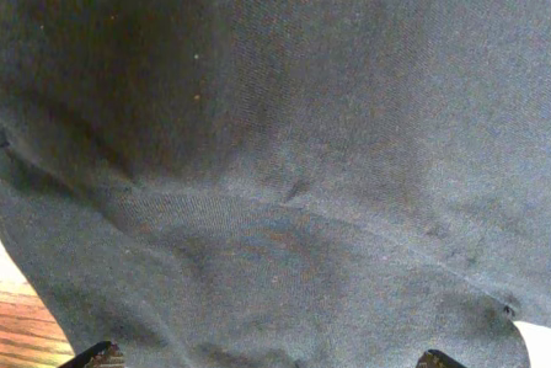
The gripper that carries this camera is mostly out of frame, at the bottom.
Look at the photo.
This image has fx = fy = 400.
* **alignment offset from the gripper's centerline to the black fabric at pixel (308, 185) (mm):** 12 right, 28 up
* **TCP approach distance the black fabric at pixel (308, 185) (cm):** 4.5
